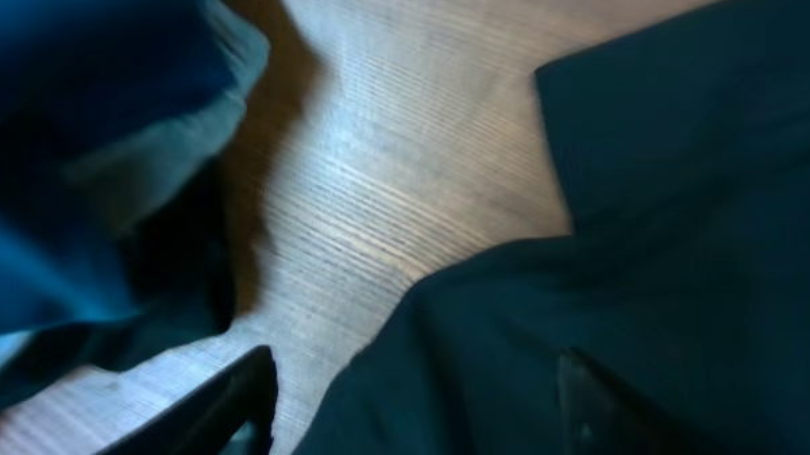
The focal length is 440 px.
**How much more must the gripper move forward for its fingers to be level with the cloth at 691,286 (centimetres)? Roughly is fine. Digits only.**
7

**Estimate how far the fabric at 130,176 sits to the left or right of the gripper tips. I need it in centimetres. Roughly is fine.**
left: 11

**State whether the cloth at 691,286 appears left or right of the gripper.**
right

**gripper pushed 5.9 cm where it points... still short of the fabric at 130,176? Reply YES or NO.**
YES

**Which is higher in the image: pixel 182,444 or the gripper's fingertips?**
the gripper's fingertips

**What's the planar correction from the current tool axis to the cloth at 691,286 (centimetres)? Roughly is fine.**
right: 11, then down: 3

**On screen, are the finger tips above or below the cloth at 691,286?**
below

